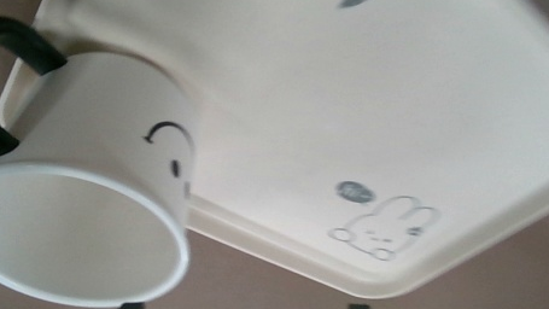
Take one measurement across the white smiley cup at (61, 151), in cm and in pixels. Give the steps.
Actual size ≈ 11.1 cm
Endpoints: (53, 300), (66, 58)
Apparent size = √((66 − 53)² + (300 − 58)²) = 242 px
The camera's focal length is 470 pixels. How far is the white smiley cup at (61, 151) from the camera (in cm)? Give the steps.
Depth = focal length × actual size / apparent size = 470 × 11.1 / 242 = 21.6 cm
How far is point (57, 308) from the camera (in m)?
0.39
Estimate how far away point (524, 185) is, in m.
0.28
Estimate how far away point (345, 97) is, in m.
0.24
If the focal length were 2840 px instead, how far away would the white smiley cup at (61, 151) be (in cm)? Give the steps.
Depth = focal length × actual size / apparent size = 2840 × 11.1 / 242 = 130.3 cm
